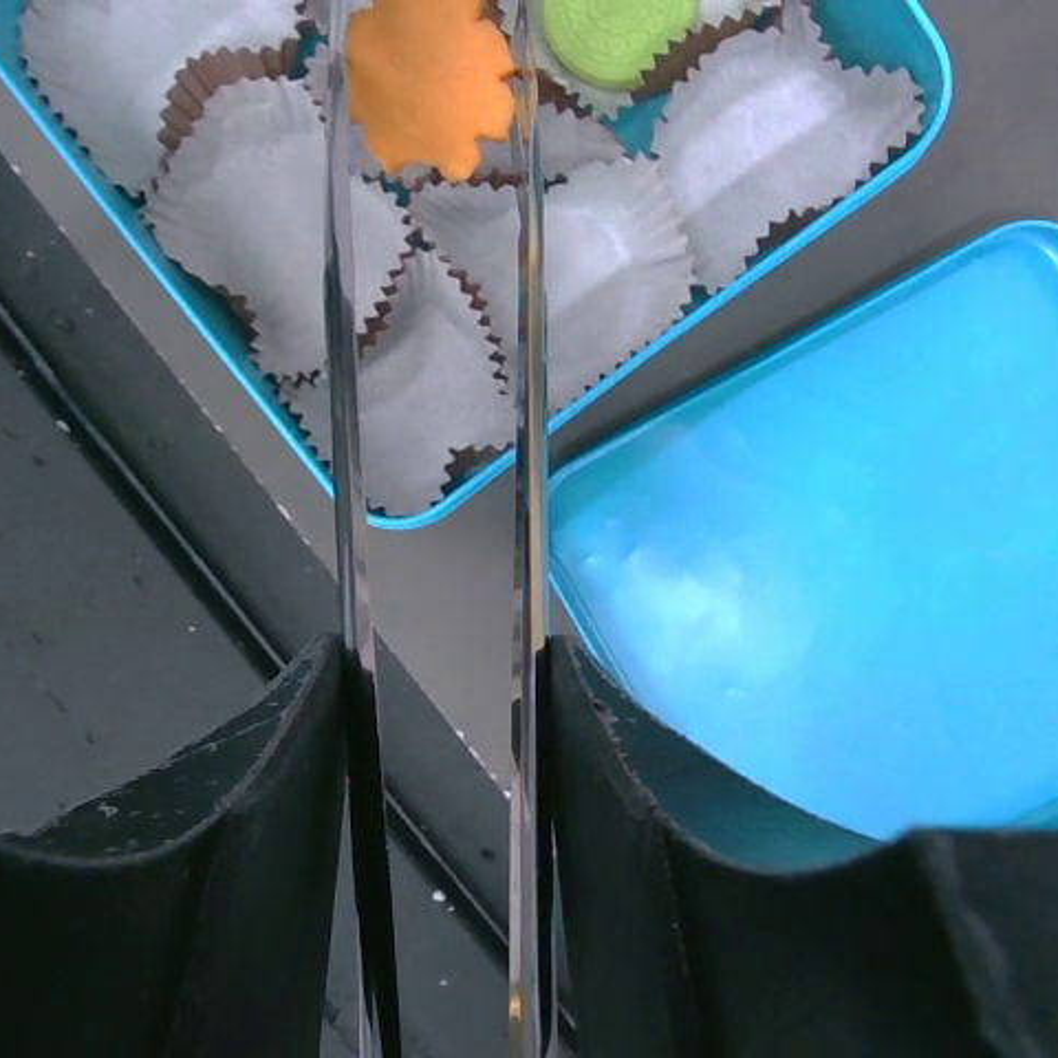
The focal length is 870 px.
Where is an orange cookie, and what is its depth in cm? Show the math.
Position in the image: (433, 67)
Opposite edges: (351, 90), (510, 90)
Size in pixels = 510 − 351 = 159 px
Real size ≈ 3.6 cm
Distance from the camera = focal length × real size / size in pixels = 870 × 3.6 / 159 = 19.7 cm
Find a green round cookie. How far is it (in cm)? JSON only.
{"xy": [609, 42], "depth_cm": 23.4}
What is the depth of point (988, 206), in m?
0.257
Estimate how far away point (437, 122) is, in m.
0.197
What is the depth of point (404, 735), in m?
0.299
